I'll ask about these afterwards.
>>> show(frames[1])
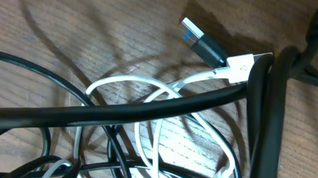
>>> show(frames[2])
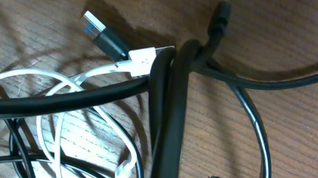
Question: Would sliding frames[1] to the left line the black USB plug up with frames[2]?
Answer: Yes.

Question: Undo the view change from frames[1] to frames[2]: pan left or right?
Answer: Left.

